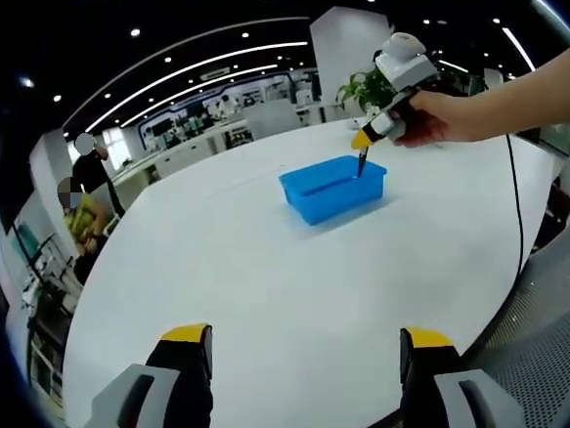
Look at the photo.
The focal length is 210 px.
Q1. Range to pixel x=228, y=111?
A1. roughly 4653 mm

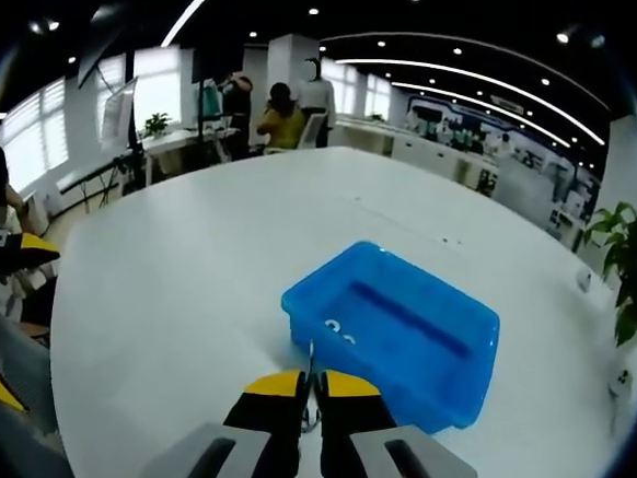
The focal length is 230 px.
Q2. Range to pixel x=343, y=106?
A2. roughly 5180 mm

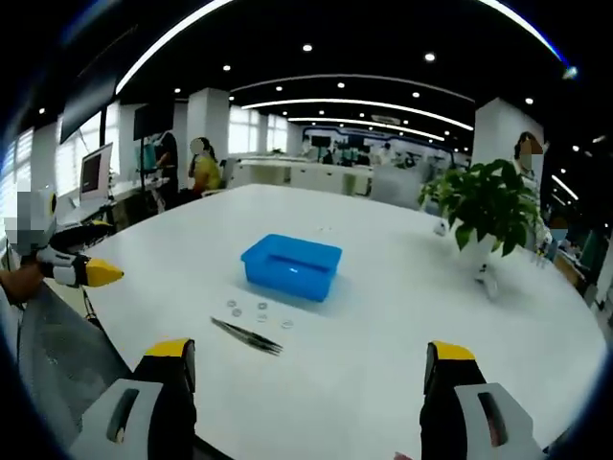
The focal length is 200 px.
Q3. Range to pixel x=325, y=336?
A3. roughly 272 mm

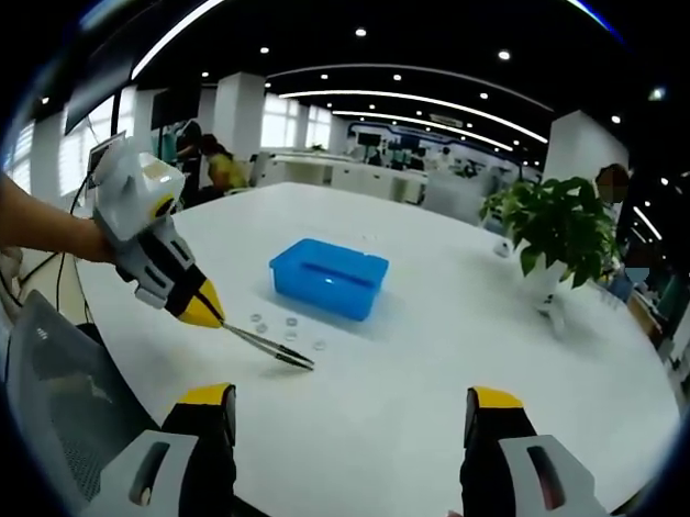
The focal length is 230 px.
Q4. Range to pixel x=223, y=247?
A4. roughly 485 mm

